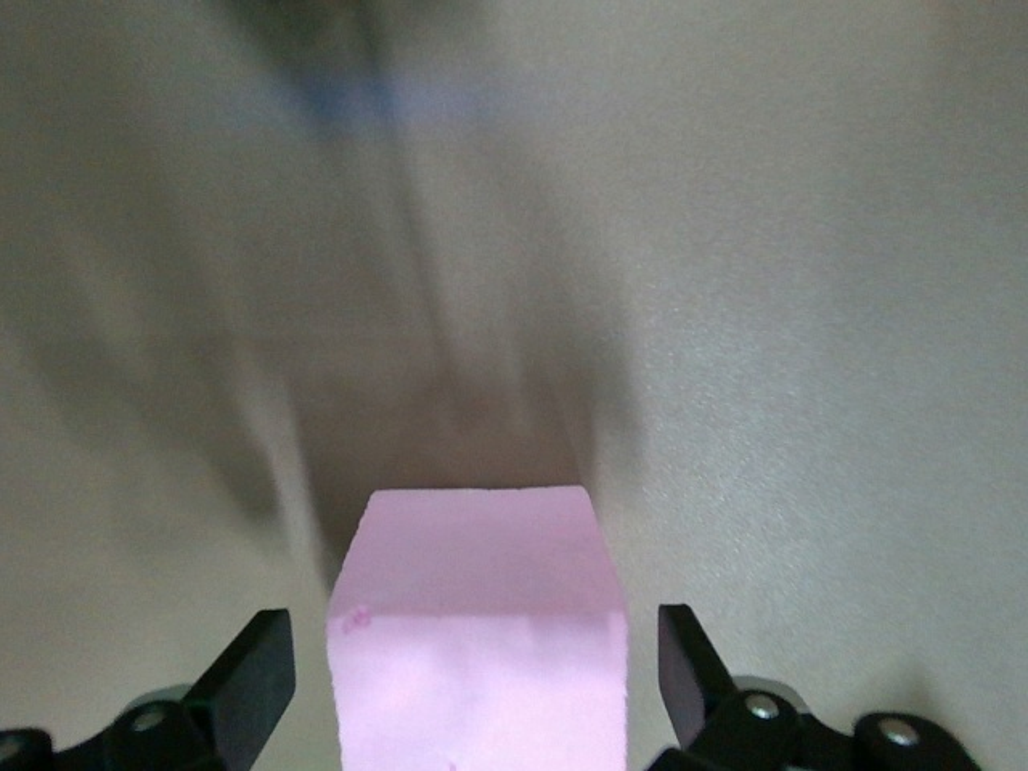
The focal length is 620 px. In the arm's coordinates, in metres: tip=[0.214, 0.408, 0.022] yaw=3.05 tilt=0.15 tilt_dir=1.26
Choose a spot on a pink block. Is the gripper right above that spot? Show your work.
Pink block: at (477, 641)
Going straight down, the gripper lands at: (476, 614)
Offset right in the image ≈ 0.005 m
Offset up in the image ≈ 0.016 m (measured in the arm's xy plane; from this camera angle, the point appears below the landing spot)
Image right, in the arm's axes = (cos(yaw), sin(yaw)) = (cos(3.05), sin(3.05)) = (-0.996, 0.091)
Image up, in the arm's axes = (-sin(yaw), cos(yaw)) = (-0.091, -0.996)
Move = offset right · image right + offset up · image up = 0.005 · (-0.996, 0.091) + 0.016 · (-0.091, -0.996) = (-0.006, -0.015) m
New position = tip + move = (0.214, 0.408) + (-0.006, -0.015) = (0.208, 0.393) m
Length of the move = √((-0.006)² + (-0.015)²) = 0.016 m
Lined up (within 0.02 m)? 0.016 < 0.02, so yes
